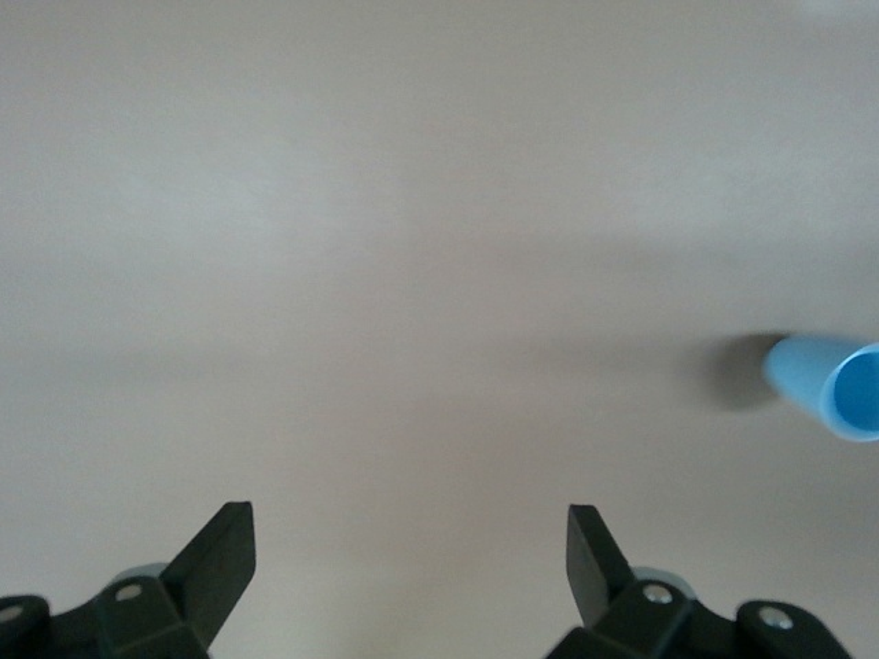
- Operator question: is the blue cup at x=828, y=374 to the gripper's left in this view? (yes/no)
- no
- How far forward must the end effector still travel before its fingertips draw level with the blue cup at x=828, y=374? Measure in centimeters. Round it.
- The gripper's remaining advance to be level with the blue cup at x=828, y=374 is 27 cm.
